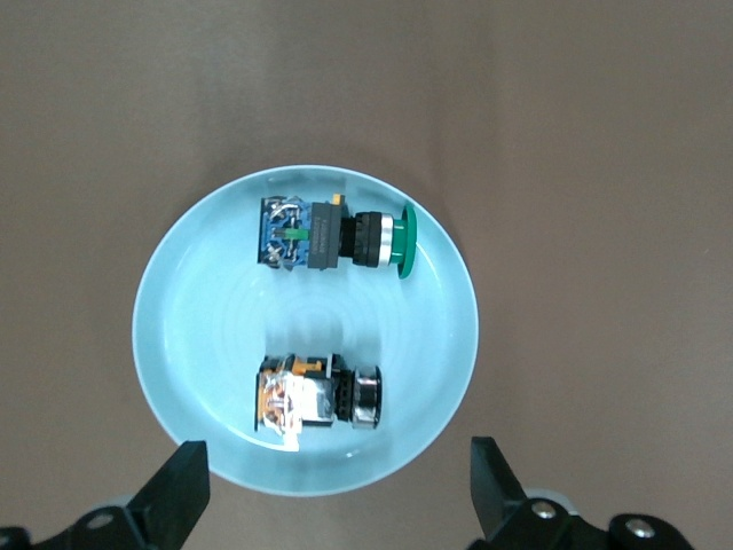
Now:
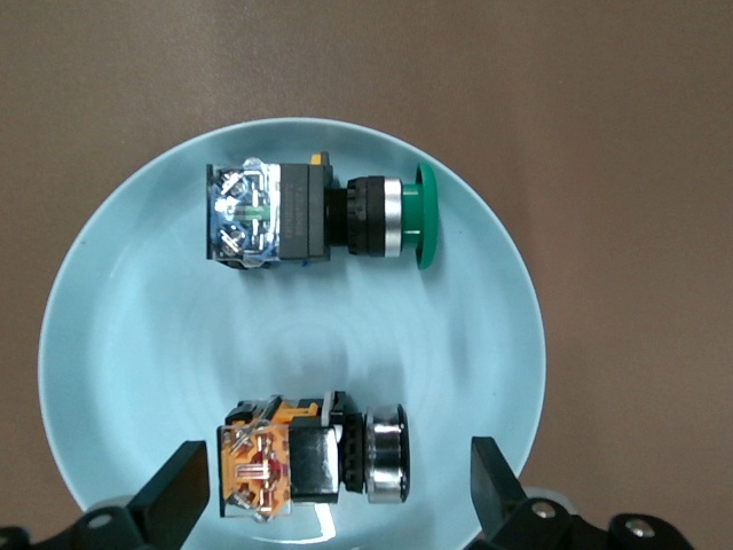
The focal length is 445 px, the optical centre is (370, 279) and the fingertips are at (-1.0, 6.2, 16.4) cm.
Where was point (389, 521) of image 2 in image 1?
[363, 441]
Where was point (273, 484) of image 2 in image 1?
[290, 412]
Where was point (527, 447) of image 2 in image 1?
[459, 400]
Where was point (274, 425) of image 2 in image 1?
[293, 375]
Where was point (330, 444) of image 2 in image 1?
[330, 390]
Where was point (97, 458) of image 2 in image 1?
[166, 390]
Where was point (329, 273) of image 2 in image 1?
[335, 272]
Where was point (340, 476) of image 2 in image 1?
[335, 410]
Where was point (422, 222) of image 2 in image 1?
[405, 249]
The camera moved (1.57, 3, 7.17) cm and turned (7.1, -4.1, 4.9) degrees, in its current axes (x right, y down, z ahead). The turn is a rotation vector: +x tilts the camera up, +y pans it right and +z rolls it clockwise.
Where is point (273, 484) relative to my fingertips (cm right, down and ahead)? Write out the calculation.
Same point in image 1: (290, 412)
Lens distortion: small
Corrected for the turn = (290, 412) rotated by (-7.1, 4.1, -4.9) degrees = (334, 478)
Disparity in x = 334 - 273 = 61 px
Pixels from centre = 334 - 370 = -36 px
Depth = (focal length * move right - pixels from centre * move ahead) / disparity = (445 * 1.57 - (-36) * 7.17) / 61 = (698.65 - (-258.12)) / 61 = 956.77 / 61 = 15.7 cm
Right of the camera = (x - centre x) * depth / focal length = (273 - 370) * 15.7 / 445 = -3.4 cm
Down from the camera = (y - centre y) * depth / focal length = (484 - 279) * 15.7 / 445 = 7.2 cm
From the fingertips = (right, down, depth) - fingertips = (-3.4, 7.2, 15.7) - (-1.0, 6.2, 16.4) = (-2.4, 1.0, -0.7) cm
Is that point where the fingertips would close? maybe
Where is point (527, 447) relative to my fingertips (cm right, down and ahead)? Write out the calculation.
Same point in image 1: (459, 400)
Lens distortion: small
Corrected for the turn = (459, 400) rotated by (-7.1, 4.1, -4.9) degrees = (510, 454)
Disparity in x = 510 - 527 = -17 px
Pixels from centre = 510 - 370 = 140 px
Depth = (focal length * move right - pixels from centre * move ahead) / disparity = (445 * 1.57 - 140 * 7.17) / (-17) = (698.65 - 1003.8) / (-17) = -305.15 / (-17) = 17.9 cm
Right of the camera = (x - centre x) * depth / focal length = (527 - 370) * 17.9 / 445 = 6.3 cm
Down from the camera = (y - centre y) * depth / focal length = (447 - 279) * 17.9 / 445 = 6.8 cm
From the fingertips = (right, down, depth) - fingertips = (6.3, 6.8, 17.9) - (-1.0, 6.2, 16.4) = (7.3, 0.6, 1.5) cm
Is that point where the fingertips would close? no
